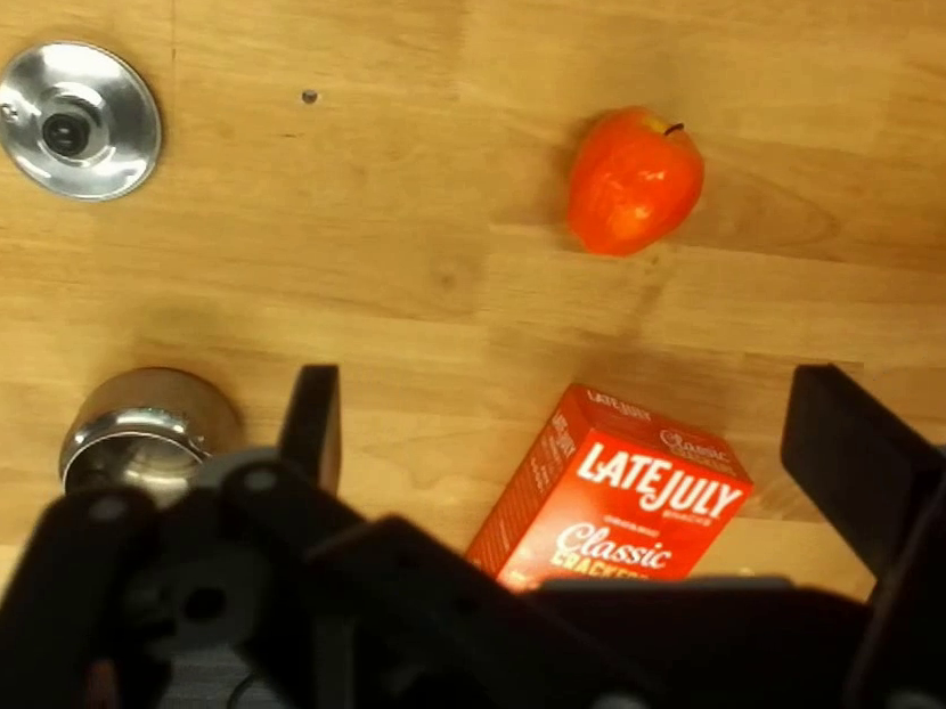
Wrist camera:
> Find the distance between the small knob @ (65, 132) and the cracker box @ (620, 492).
approx. 41.9 centimeters
> Does the orange-red fruit @ (635, 182) measure wider than 5 centimeters across? Reply YES or NO.
YES
> The table @ (372, 265) to the orange-red fruit @ (635, 182), how far?
approx. 18.0 centimeters
> Where along the depth axis is the table @ (372, 265), counting from the camera?
approx. 55.3 centimeters
